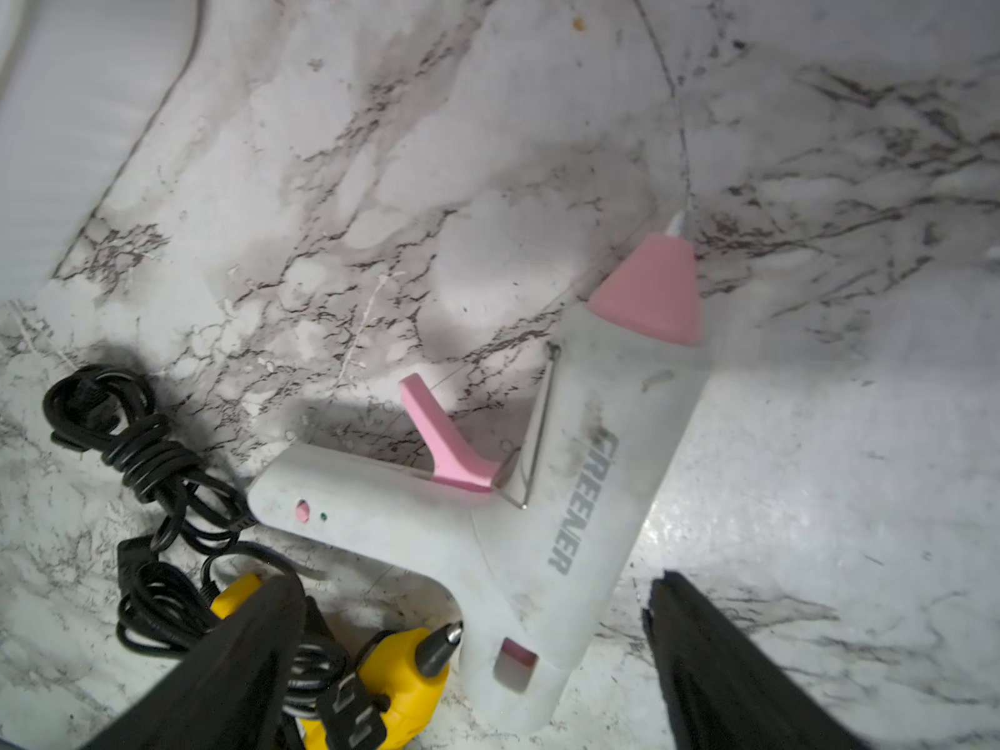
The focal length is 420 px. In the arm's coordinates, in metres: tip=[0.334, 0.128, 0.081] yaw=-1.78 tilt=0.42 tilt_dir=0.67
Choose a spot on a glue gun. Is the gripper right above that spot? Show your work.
Glue gun: pixel (525, 532)
Spot straight below the gripper: (515, 522)
Offset right in the picture ≈ 0.003 m
Offset up in the picture ≈ -0.003 m
Picture right, in the arm's axes = (cos(yaw), sin(yaw)) = (cos(-1.78), sin(-1.78)) = (-0.208, -0.978)
Picture up, in the arm's axes = (-sin(yaw), cos(yaw)) = (0.978, -0.208)
Move = offset right × picture right + offset up × picture up = 0.003 × (-0.208, -0.978) + (-0.003) × (0.978, -0.208) = (-0.004, -0.002) m
Goal = tip + move = (0.334, 0.128) + (-0.004, -0.002) = (0.330, 0.126) m
Distance to move = √((-0.004)² + (-0.002)²) = 0.004 m
Lined up (within 0.02 m)? 0.004 < 0.02, so yes
